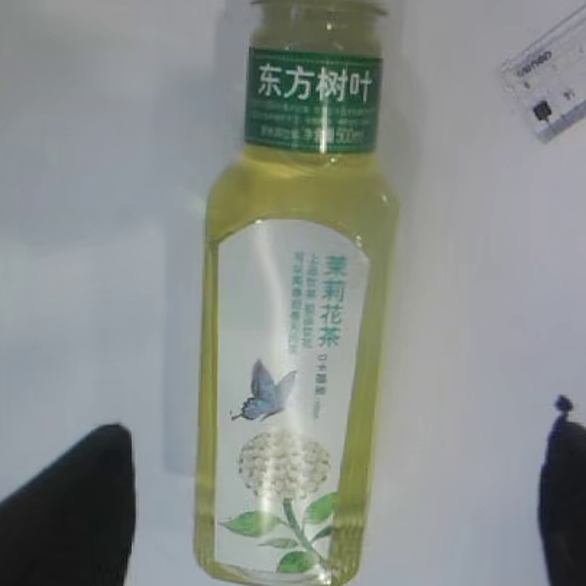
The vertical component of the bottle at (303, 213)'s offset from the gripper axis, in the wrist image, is 2.1 centimetres up.
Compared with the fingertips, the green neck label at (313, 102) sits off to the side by 0.6 centimetres to the left.
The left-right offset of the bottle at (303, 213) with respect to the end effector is 0.9 centimetres to the left.
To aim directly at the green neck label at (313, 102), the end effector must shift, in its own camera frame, up.
